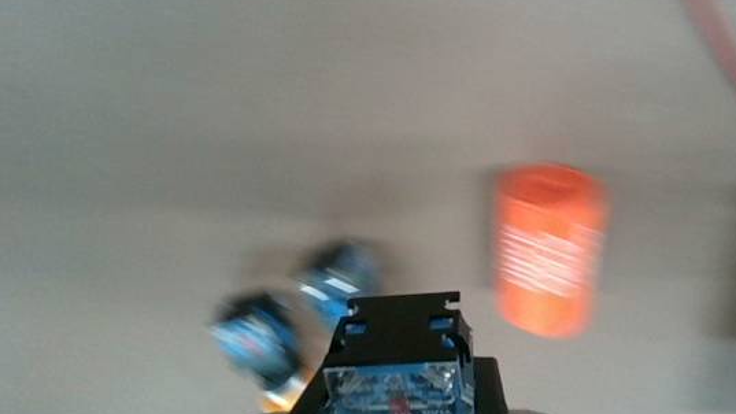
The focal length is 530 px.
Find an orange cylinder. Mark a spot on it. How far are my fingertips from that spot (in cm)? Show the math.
Where the fingertips would meet: at (409, 386), depth ≈ 16.4 cm
Orange cylinder: at (553, 207), depth ≈ 25.5 cm
Forward = object depth − fingertip depth = 25.5 − 16.4 = 9.1 cm
Right of the fingertips ≈ 6.3 cm
Down from the fingertips ≈ -5.2 cm
Straight-line distance = √(forward² + right² + down²) = √(9.1² + 6.3² + (-5.2)²) = 12.2 cm
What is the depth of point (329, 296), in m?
0.298
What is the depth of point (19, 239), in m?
0.305
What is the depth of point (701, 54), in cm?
24.1
